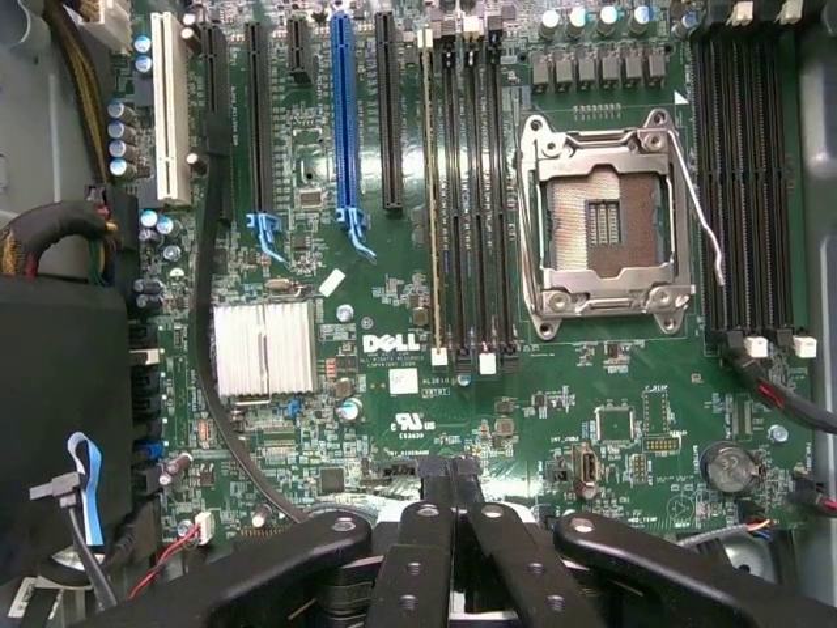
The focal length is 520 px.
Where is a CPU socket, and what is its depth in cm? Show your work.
Position in the image: (606, 202)
Endpoints: (601, 131), (611, 316)
Span in pixels = sqrt((611 - 601)^2 + (316 - 131)^2) = 185 px
Physical span: about 8.4 cm
Depth = focal length * physical span / span in pixels = 520 * 8.4 / 185 = 23.6 cm
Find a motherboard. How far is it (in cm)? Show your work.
Position in the image: (510, 219)
Endpoints: (142, 271), (803, 261)
Span in pixels = sqrt((803 - 142)^2 + (271 - 261)^2) = 661 px
Physical span: about 31.0 cm
Depth = focal length * physical span / span in pixels = 520 * 31.0 / 661 = 24.4 cm
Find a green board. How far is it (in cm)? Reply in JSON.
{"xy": [623, 391], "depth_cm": 23.7}
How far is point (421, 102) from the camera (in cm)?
24.1
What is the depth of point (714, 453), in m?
0.231
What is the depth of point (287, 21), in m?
0.238
